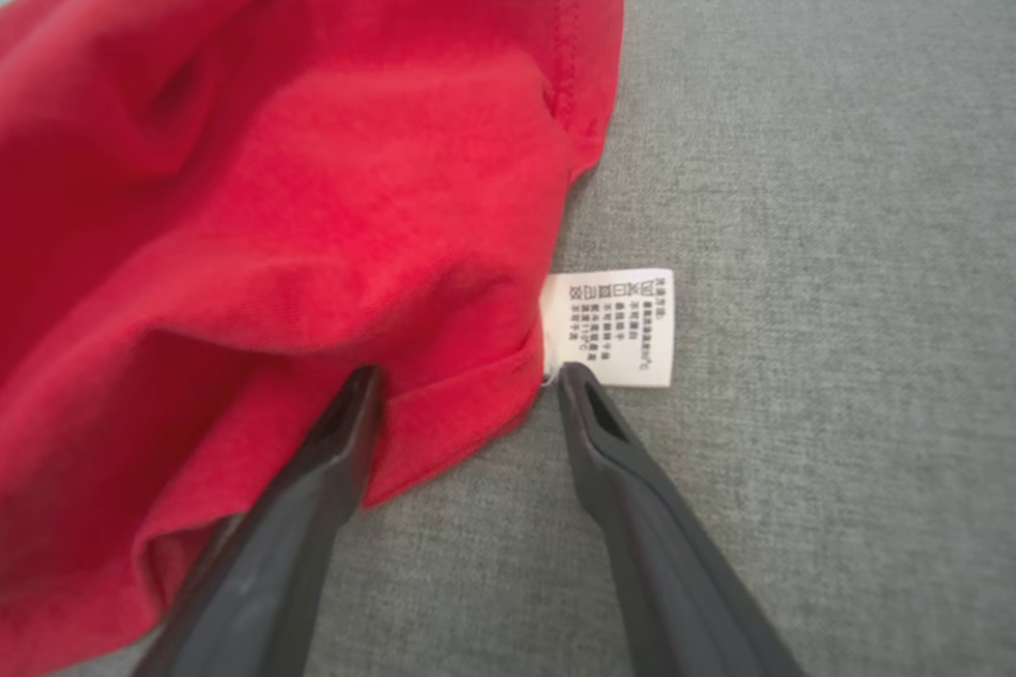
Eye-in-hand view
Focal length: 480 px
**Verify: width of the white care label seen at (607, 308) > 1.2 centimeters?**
Yes.

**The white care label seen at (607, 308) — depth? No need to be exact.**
About 10 centimeters.

